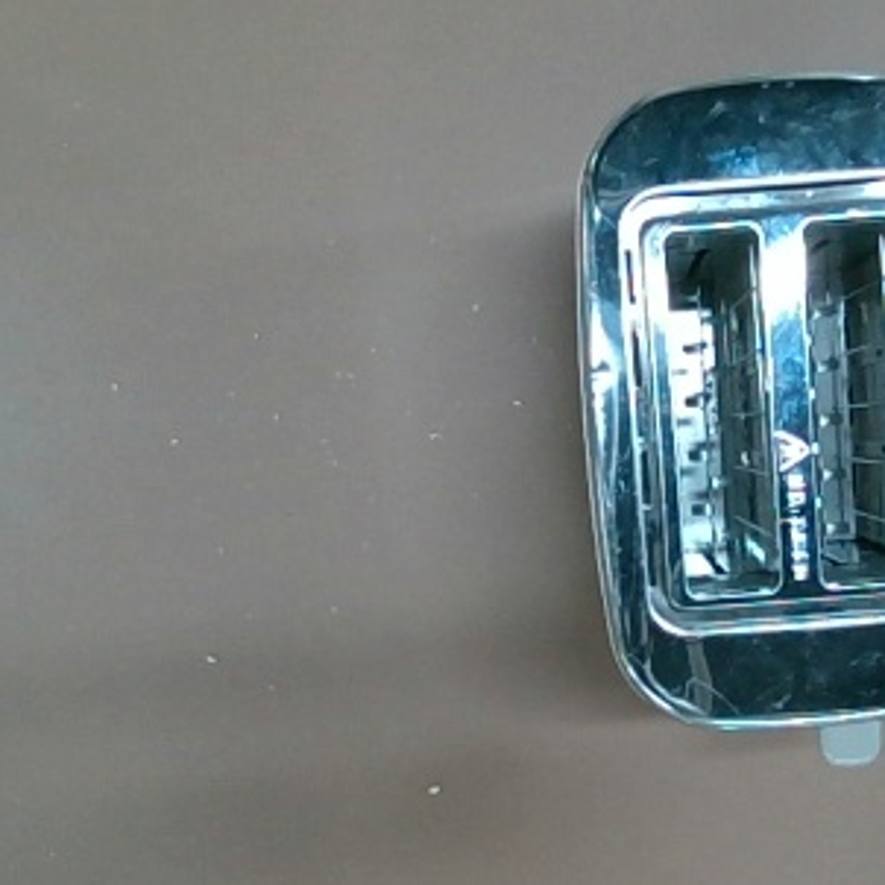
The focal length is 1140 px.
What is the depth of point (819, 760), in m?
0.625
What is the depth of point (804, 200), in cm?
42.1
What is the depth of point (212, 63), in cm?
59.7
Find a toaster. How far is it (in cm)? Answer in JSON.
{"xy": [789, 397], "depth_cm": 43.0}
